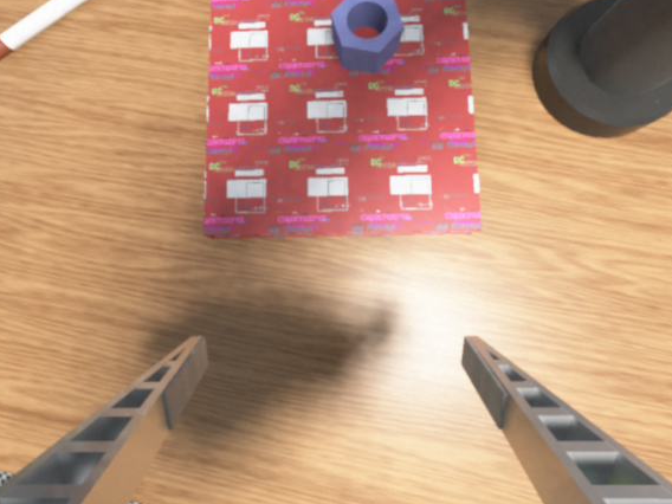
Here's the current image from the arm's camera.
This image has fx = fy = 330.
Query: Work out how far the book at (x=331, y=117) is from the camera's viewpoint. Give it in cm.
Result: 21.1 cm.
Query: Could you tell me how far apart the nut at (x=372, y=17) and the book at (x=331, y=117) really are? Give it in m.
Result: 0.068 m.
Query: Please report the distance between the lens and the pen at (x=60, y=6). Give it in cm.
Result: 23.0 cm.
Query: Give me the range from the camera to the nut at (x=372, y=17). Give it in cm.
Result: 20.7 cm.
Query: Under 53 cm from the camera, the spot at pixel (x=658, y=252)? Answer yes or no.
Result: Yes.
